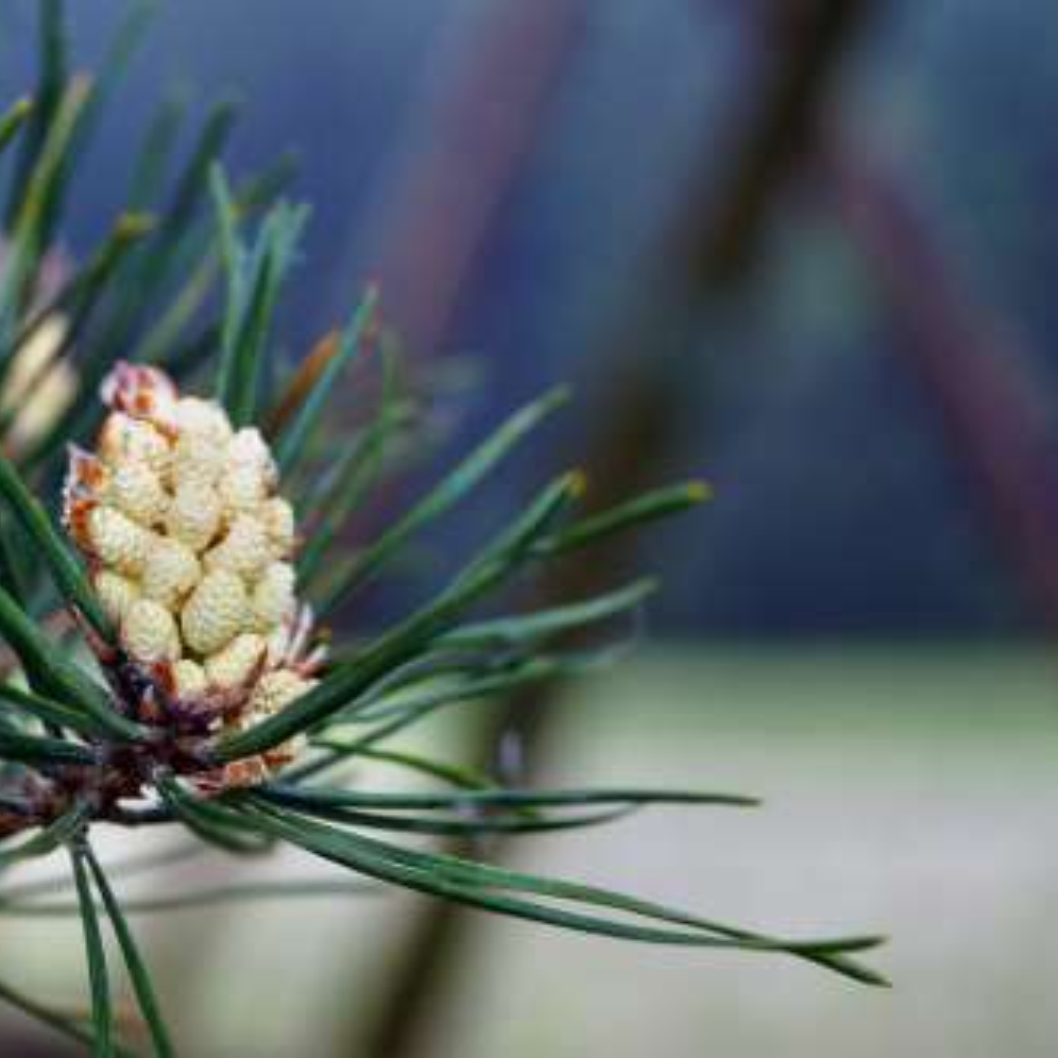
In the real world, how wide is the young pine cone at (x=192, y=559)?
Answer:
1.4 cm
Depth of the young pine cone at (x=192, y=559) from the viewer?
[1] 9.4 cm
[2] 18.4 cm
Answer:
2
